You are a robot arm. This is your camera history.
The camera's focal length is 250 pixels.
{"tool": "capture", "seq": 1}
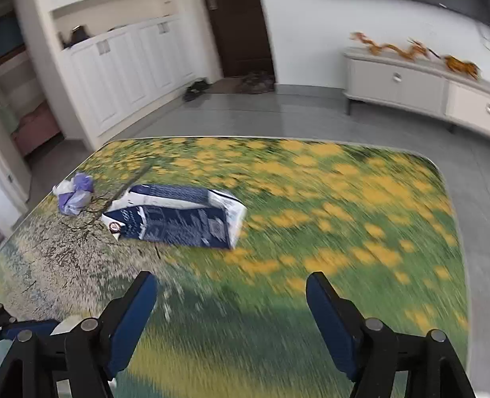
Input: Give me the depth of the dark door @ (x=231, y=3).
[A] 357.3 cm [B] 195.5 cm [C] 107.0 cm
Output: [B] 195.5 cm
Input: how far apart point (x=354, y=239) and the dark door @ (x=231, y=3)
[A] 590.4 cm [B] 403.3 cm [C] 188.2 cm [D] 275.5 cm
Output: [D] 275.5 cm
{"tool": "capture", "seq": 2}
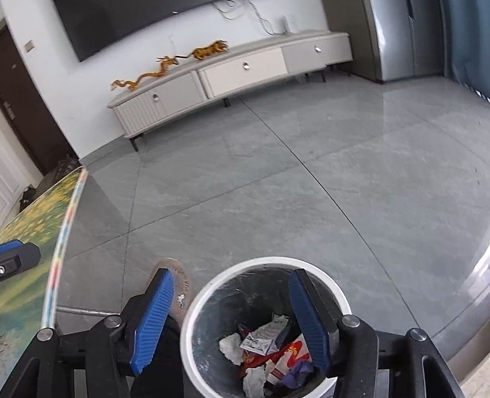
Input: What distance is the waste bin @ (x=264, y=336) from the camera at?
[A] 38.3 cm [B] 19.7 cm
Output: [A] 38.3 cm
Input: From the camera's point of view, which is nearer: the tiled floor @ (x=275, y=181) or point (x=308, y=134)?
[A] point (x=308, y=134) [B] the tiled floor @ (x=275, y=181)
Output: [B] the tiled floor @ (x=275, y=181)
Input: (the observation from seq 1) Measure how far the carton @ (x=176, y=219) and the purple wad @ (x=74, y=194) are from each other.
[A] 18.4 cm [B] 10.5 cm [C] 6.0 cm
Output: [A] 18.4 cm
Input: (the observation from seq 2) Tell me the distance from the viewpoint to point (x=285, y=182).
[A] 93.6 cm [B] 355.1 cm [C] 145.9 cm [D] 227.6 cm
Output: [A] 93.6 cm
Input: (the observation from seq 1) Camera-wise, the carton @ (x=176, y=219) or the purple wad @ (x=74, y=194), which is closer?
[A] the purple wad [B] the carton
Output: [B] the carton
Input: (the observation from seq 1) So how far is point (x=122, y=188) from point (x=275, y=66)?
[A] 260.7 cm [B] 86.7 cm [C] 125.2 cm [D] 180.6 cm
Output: [D] 180.6 cm
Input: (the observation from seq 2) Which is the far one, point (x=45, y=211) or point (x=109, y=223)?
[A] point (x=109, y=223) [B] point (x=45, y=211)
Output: [A] point (x=109, y=223)
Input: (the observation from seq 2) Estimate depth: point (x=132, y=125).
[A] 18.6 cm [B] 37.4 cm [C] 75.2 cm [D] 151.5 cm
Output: [D] 151.5 cm
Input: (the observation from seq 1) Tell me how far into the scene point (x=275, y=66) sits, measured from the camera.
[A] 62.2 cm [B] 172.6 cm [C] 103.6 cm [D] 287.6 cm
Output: [B] 172.6 cm
